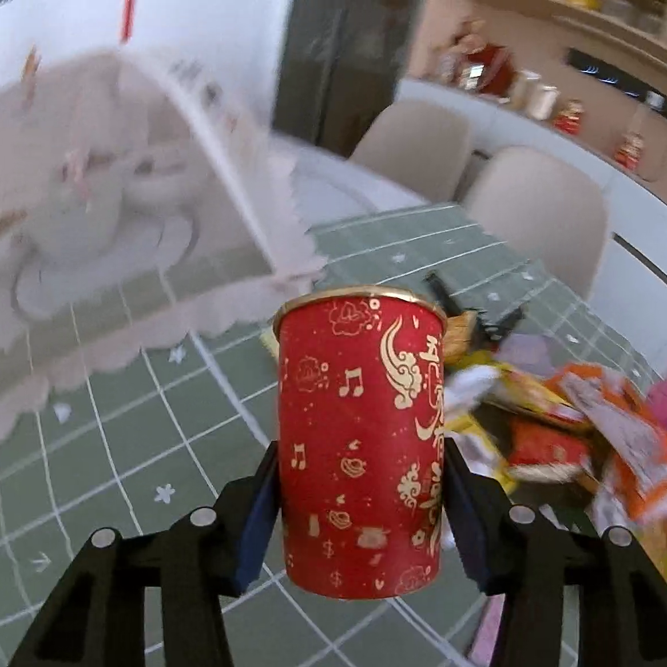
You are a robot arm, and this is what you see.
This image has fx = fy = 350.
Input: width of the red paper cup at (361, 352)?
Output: Approx. 2 in.
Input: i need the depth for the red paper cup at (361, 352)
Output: Approx. 4 in.
